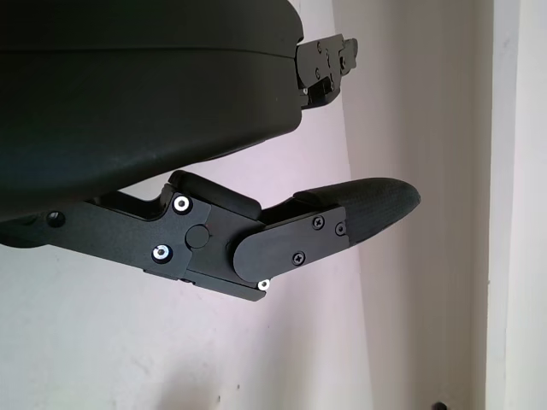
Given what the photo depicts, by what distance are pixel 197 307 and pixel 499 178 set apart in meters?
0.415

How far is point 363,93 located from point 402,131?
7.6 cm

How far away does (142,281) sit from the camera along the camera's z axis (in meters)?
0.154

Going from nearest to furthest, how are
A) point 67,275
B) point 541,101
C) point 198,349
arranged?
point 67,275 → point 198,349 → point 541,101

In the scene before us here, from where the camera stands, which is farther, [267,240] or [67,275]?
[67,275]

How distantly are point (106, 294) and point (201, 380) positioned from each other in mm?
88

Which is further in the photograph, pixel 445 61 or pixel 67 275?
pixel 445 61

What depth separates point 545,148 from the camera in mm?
429

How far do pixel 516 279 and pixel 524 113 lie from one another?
0.231 meters

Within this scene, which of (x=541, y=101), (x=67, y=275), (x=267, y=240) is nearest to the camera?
(x=267, y=240)

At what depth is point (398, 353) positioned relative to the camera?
55.8cm

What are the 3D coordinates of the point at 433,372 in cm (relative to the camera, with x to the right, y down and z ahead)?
(26.0, 27.7, 53.7)

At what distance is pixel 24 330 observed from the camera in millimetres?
109

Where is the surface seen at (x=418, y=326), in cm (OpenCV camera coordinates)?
(23.1, 19.9, 52.9)

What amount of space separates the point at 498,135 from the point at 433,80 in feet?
0.344

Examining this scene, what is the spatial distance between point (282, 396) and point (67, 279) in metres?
0.230

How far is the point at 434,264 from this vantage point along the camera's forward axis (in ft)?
1.609

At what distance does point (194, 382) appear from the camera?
0.606 feet

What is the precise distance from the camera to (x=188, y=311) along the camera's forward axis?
182 mm

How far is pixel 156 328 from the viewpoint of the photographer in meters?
0.161

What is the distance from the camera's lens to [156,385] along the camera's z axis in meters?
0.160

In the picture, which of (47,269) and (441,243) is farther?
(441,243)

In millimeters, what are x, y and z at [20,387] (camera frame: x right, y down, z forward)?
(-81, 60, 108)
